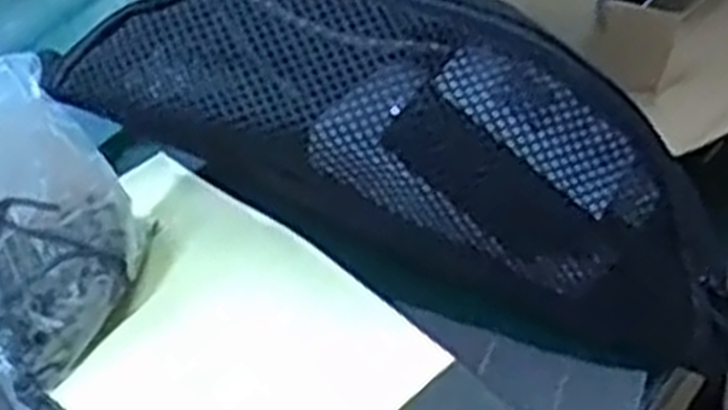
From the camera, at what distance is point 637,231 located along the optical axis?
1.412 feet

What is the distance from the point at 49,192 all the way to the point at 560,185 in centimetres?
18.8

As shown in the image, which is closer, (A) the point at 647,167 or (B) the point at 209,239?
(A) the point at 647,167

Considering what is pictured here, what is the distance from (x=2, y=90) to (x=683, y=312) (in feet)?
0.865

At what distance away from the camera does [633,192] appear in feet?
1.410

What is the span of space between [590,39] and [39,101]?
22.1cm

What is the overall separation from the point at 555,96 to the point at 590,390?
11.0 cm

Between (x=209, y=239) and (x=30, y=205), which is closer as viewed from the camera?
(x=30, y=205)

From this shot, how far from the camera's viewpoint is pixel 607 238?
430mm

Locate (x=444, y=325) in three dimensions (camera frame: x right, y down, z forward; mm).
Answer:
(31, 47, 442)

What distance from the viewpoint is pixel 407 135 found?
1.431 ft

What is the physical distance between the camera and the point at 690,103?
0.540 m

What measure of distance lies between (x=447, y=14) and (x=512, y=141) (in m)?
0.053

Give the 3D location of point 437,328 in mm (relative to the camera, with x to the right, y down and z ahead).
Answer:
(28, 48, 441)

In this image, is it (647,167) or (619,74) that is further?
(619,74)

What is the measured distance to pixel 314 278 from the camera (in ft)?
1.531

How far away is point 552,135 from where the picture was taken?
422mm

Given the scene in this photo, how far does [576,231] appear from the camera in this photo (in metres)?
0.431

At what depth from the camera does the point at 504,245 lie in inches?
17.65

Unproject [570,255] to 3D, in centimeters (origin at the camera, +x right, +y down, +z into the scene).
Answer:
(7.8, 1.9, 43.8)

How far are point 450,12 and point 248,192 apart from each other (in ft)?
0.395
